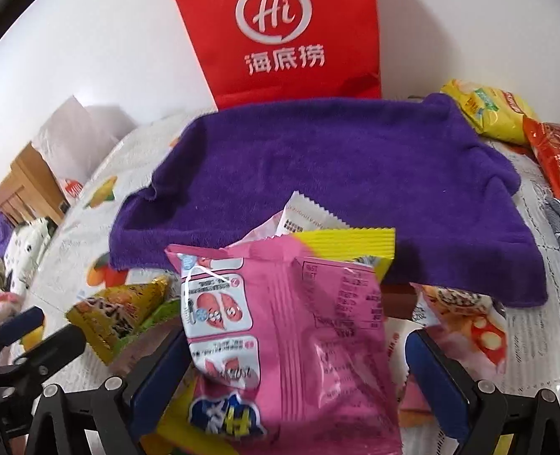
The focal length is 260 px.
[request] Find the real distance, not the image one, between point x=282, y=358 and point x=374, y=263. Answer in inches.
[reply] Around 2.2 inches, point to point.
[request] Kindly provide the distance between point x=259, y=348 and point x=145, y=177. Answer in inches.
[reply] My estimate is 12.9 inches.
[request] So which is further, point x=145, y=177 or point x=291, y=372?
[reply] Point x=145, y=177 sits farther back.
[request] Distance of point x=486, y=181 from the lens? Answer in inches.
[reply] Somewhere near 6.6 inches.
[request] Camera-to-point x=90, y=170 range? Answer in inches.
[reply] Looks like 17.5 inches.
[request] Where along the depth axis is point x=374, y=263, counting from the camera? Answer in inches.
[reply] Depth: 4.2 inches.
